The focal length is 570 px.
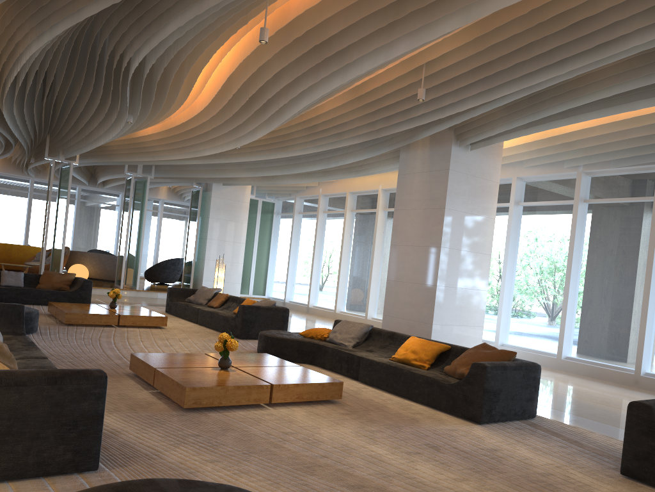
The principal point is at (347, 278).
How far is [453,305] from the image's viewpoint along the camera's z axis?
936cm

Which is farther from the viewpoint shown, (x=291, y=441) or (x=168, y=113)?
(x=168, y=113)

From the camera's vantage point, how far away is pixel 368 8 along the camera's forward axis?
5371 mm

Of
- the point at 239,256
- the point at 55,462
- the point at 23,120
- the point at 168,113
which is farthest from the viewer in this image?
the point at 239,256

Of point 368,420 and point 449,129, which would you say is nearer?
point 368,420

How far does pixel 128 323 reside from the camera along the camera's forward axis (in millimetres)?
9355

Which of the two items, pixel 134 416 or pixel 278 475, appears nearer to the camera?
pixel 278 475

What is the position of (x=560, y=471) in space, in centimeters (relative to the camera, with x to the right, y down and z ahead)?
(157, 142, 417)

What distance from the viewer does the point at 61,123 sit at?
13071mm

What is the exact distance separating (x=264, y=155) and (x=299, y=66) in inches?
201

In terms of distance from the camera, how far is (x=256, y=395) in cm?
503

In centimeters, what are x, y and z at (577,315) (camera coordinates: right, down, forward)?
(405, 65, 999)

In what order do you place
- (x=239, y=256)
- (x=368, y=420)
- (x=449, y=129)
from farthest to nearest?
1. (x=239, y=256)
2. (x=449, y=129)
3. (x=368, y=420)

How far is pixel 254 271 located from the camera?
723 inches

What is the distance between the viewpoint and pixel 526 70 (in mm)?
5963

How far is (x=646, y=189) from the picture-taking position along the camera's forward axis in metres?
9.20

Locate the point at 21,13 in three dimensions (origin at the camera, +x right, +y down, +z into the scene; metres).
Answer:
(-3.76, -3.05, 6.54)

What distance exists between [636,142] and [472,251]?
9.64 feet

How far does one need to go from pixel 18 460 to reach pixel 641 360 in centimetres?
860

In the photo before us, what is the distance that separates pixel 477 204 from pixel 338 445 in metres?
6.29

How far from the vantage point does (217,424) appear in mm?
4441

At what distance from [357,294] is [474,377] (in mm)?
9827

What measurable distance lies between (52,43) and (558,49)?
5812mm
